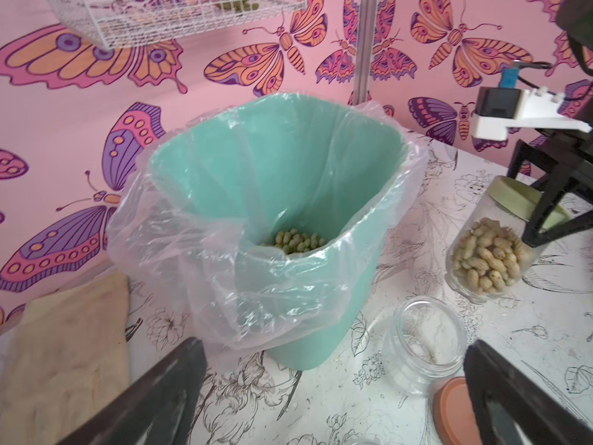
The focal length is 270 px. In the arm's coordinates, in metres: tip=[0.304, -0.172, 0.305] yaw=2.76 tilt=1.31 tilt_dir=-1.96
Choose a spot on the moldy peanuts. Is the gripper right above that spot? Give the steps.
Moldy peanuts: at (484, 258)
Where the gripper would land: below the image
Gap right in the image ≈ 0.176 m
Gap up in the image ≈ 0.155 m
Image right, in the arm's axes = (cos(yaw), sin(yaw)) = (cos(2.76), sin(2.76)) = (-0.928, 0.372)
Image up, in the arm's axes = (-sin(yaw), cos(yaw)) = (-0.372, -0.928)
Move = gap right × image right + gap up × image up = 0.176 × (-0.928, 0.372) + 0.155 × (-0.372, -0.928) = (-0.221, -0.078) m
New position = tip + move = (0.304, -0.172) + (-0.221, -0.078) = (0.083, -0.250) m
Distance to move = √((-0.221)² + (-0.078)²) = 0.234 m
Lined up (within 0.02 m)? 0.234 ≥ 0.02, so no
